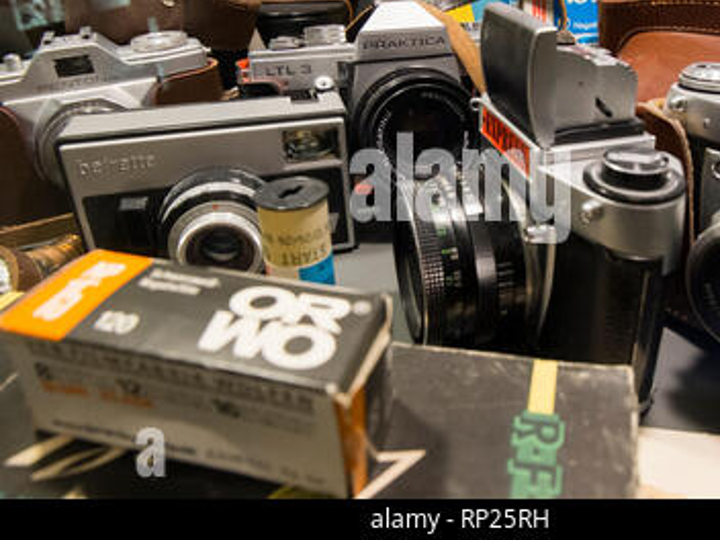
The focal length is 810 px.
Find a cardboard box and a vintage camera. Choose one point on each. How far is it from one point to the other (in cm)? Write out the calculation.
Cardboard box: pixel (506, 428), depth ≈ 24.3 cm
Vintage camera: pixel (547, 213), depth ≈ 29.7 cm
Gap across the image ≈ 6.7 cm
Depth gap = 29.7 - 24.3 = 5.4 cm
Total distance = sqrt(gap across the image^2 + depth gap^2) = sqrt(6.7^2 + 5.4^2) = 8.6 cm
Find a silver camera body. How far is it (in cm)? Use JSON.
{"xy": [201, 174], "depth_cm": 34.6}
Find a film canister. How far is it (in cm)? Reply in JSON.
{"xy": [295, 230], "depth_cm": 28.4}
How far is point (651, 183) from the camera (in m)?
0.272
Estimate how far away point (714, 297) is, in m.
0.301
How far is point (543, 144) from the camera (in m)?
0.292
